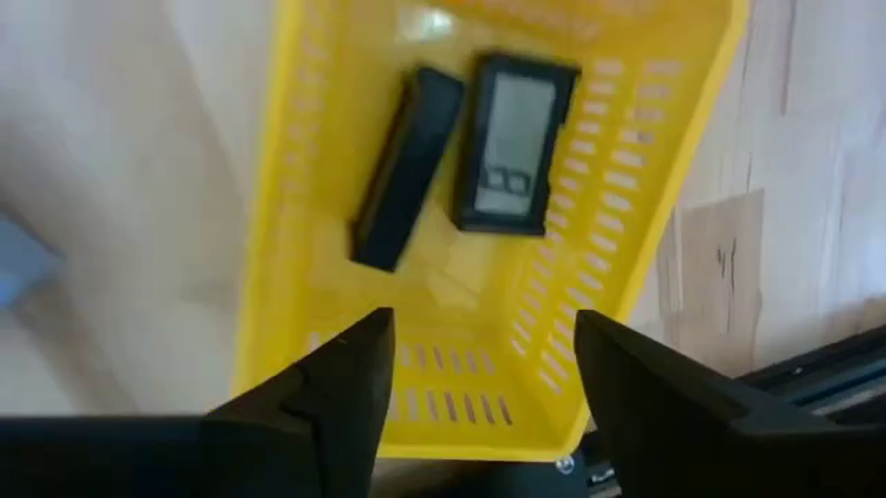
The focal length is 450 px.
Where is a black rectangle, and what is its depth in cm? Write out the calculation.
Pixel: (435, 90)
Edges: (372, 265), (442, 73)
Apparent span = √((442 - 372)² + (265 - 73)²) = 204 px
Actual span ≈ 6.0 cm
Distance from the camera = focal length · actual span / apparent span = 450 · 6.0 / 204 = 13.2 cm
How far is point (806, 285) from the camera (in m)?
0.24
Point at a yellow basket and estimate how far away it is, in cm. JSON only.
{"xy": [485, 292], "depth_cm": 19.0}
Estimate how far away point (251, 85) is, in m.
0.15
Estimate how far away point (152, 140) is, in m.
0.15
